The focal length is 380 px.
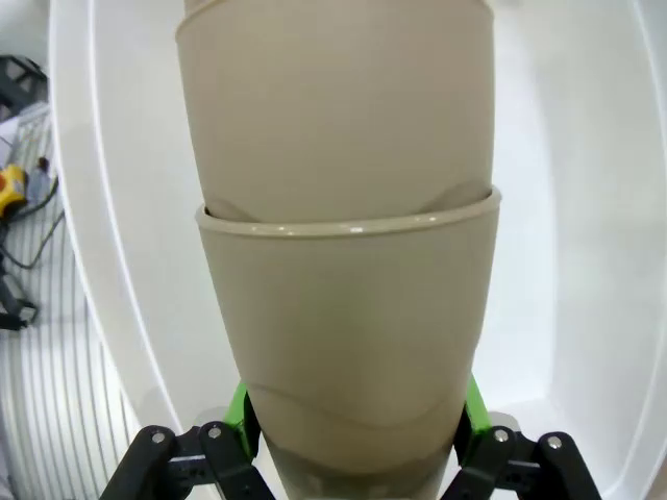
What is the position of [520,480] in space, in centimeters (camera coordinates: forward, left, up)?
(8.4, -5.2, -6.1)

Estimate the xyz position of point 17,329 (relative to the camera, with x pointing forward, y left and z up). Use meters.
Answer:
(0.488, 0.567, -0.120)

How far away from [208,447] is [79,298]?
0.567m

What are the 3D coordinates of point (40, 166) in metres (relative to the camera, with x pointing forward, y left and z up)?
(0.552, 0.575, 0.189)

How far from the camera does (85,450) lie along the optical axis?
457 mm

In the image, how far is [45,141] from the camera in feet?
1.890

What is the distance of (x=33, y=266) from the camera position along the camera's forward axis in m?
0.524

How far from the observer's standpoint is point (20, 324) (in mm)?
482

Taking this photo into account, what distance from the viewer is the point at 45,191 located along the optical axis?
54.3 cm

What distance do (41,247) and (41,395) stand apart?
0.865ft

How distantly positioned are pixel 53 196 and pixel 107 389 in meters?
0.365

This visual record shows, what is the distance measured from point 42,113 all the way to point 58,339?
1.665 ft

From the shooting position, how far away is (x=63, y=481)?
44.5 cm

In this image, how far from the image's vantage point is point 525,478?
3.26 inches

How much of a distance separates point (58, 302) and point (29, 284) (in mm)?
93

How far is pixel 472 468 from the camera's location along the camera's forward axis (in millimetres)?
82

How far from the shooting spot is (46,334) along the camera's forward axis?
1.635ft

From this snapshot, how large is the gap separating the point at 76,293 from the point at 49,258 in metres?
0.099

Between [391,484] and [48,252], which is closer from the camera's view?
[391,484]
